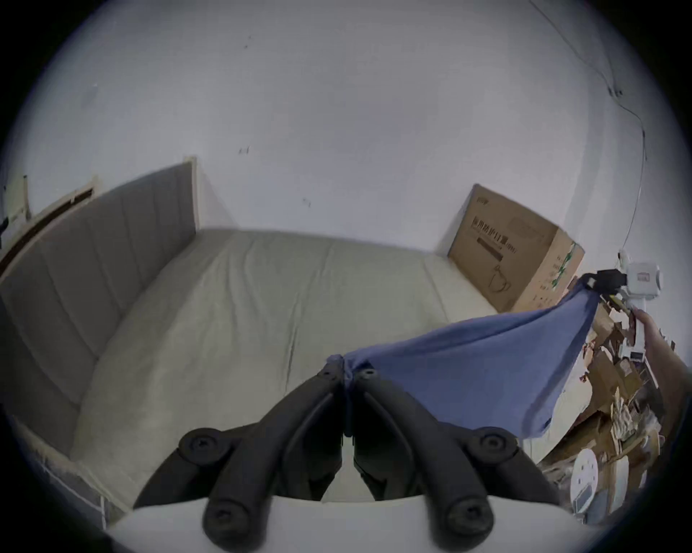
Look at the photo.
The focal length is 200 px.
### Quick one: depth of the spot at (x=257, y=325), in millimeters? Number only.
514

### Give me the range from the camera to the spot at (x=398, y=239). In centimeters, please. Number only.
114.8

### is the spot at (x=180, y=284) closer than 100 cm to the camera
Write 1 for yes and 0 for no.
1

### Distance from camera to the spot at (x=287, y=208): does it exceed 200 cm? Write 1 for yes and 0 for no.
0

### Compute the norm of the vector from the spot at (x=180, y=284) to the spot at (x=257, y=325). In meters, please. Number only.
0.347

